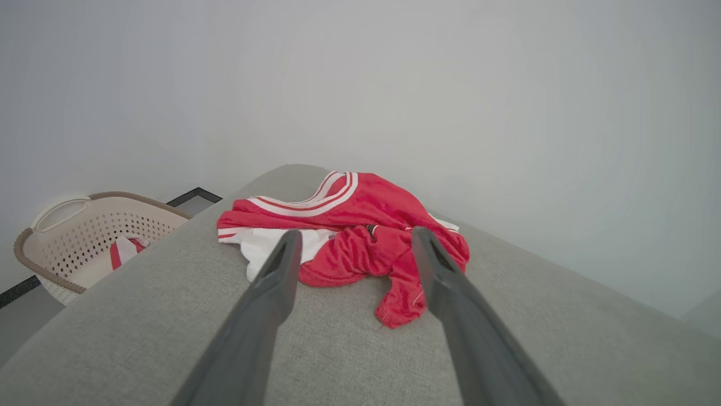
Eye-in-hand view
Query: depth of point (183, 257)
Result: 298mm.
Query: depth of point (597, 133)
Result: 518mm.
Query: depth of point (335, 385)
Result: 224mm.
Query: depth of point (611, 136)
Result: 514mm.
